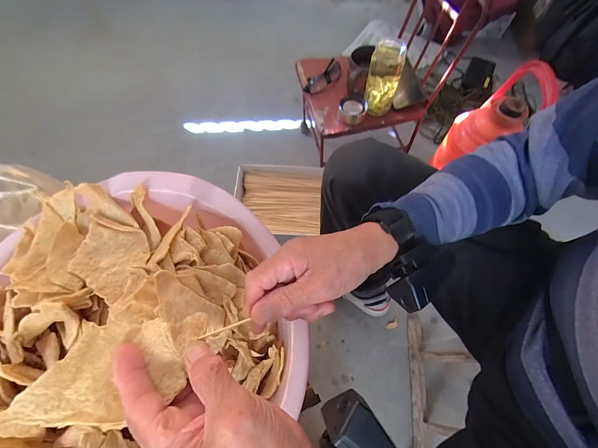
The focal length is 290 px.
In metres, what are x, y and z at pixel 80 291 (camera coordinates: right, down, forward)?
(-0.217, 0.067, 0.293)

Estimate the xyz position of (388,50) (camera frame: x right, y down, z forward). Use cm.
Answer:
(19.1, -36.9, 62.5)

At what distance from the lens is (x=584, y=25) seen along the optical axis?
0.77 meters

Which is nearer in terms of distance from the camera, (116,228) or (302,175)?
(116,228)

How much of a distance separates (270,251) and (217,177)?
0.64 m

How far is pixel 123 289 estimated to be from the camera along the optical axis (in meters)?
0.31

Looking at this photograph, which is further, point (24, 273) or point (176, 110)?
point (176, 110)

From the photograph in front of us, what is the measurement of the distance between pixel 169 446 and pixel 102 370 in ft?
0.26

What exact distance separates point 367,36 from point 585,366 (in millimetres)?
1441

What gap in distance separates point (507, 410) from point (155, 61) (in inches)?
53.16

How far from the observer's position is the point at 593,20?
758 millimetres

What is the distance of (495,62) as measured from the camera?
3.736 feet

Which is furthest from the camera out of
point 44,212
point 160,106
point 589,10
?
point 160,106

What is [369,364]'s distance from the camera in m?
0.70

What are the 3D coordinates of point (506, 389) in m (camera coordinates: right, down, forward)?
(0.231, 0.185, 0.328)

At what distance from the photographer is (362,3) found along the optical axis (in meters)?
1.34

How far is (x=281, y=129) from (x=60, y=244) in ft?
2.75

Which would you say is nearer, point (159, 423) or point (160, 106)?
point (159, 423)

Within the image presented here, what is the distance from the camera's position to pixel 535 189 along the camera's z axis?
1.034 ft

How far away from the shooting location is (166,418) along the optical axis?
0.18m

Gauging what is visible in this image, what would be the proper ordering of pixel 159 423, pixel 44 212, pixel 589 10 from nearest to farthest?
pixel 159 423
pixel 44 212
pixel 589 10

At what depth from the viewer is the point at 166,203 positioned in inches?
15.18

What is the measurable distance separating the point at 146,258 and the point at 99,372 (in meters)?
0.16
